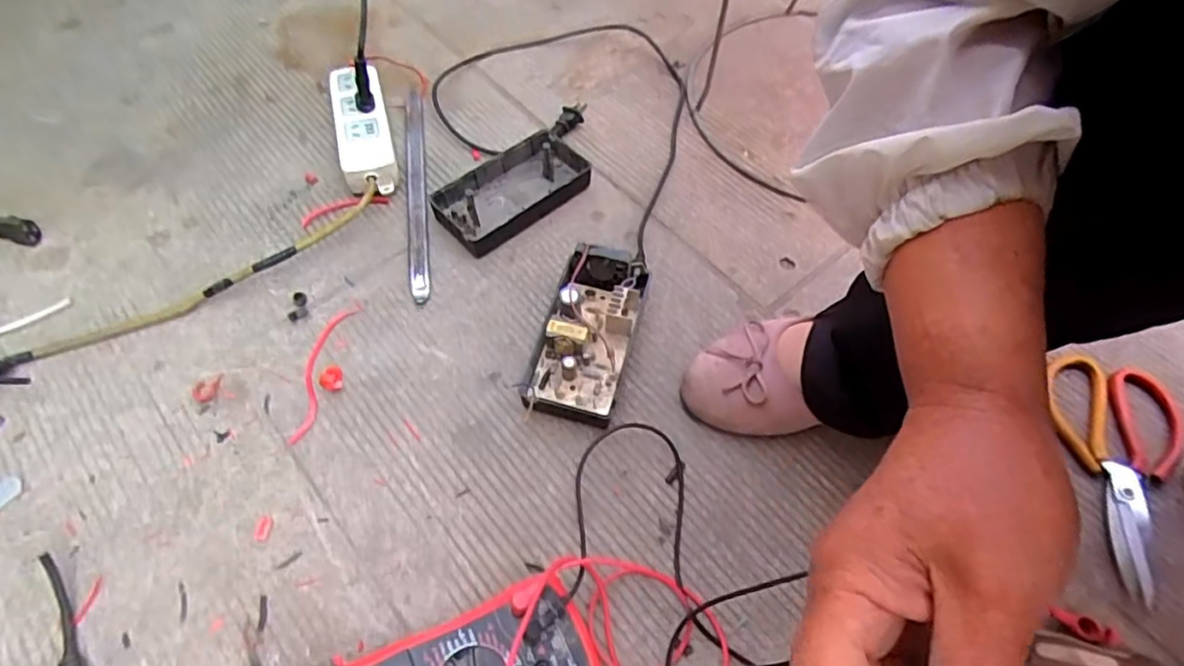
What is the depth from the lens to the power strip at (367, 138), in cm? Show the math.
Opposite edges: (354, 68), (379, 192)
Physical span across the view ≈ 13.5 cm
Span in the image = √((379 - 354)² + (192 - 68)²) = 126 px
Focal length ≈ 650 px
Depth = focal length · physical span / span in the image = 650 · 13.5 / 126 = 69.6 cm
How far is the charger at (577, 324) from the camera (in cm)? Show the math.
Opposite edges: (611, 247), (561, 417)
Physical span across the view ≈ 15.2 cm
Span in the image = √((611 - 561)² + (417 - 247)²) = 177 px
Depth = focal length · physical span / span in the image = 650 · 15.2 / 177 = 55.8 cm
